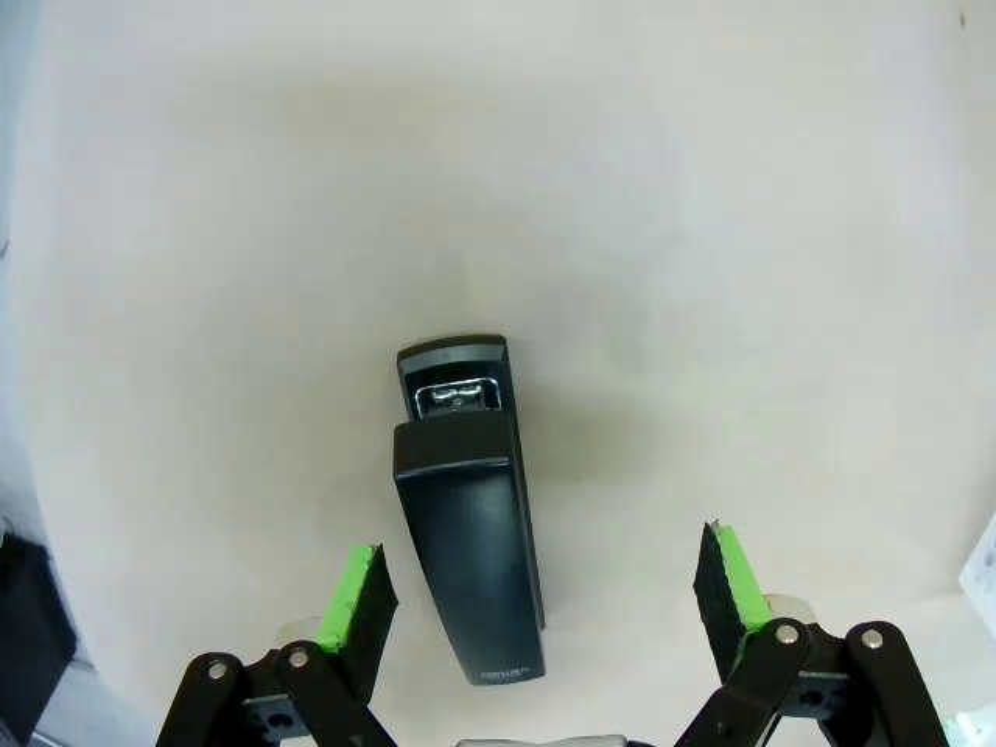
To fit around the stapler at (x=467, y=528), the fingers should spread 3.0 cm.
